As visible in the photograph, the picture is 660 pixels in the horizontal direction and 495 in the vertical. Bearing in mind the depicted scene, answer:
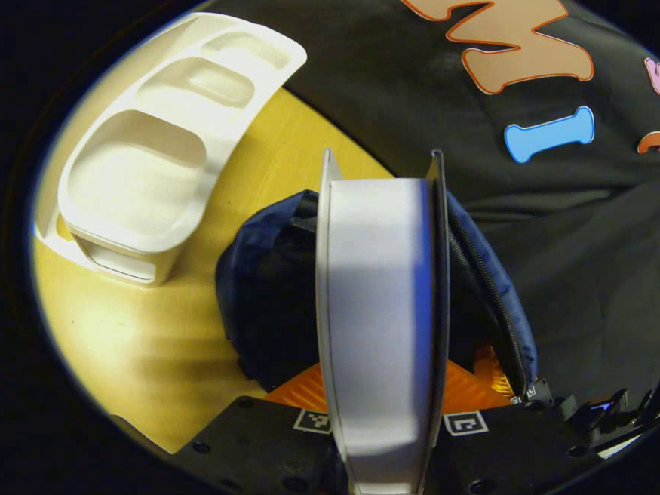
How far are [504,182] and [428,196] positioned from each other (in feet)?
1.647

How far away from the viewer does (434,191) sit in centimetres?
7.2

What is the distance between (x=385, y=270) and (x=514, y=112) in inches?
21.09

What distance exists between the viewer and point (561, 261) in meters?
0.393

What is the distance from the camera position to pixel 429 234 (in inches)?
2.81

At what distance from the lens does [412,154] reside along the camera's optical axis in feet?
1.717

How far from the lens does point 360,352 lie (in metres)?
0.070

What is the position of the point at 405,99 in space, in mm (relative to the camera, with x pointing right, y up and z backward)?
(127, 336, -381)

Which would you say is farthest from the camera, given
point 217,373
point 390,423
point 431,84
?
point 431,84

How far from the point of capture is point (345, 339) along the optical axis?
7.2 cm

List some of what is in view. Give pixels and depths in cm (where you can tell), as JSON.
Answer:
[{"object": "counter", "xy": [133, 337]}, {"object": "open blue schoolbag", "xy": [262, 292]}, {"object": "white book", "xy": [379, 315], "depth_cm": 7.1}]

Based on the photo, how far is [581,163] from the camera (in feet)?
0.856

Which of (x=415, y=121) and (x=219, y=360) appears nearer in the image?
(x=219, y=360)

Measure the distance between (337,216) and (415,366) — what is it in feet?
0.202

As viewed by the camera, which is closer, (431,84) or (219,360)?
(219,360)

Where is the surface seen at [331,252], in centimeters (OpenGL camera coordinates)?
(0.0, -0.2, -7.7)

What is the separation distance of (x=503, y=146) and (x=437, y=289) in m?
0.517

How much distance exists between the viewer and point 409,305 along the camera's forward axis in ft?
0.227
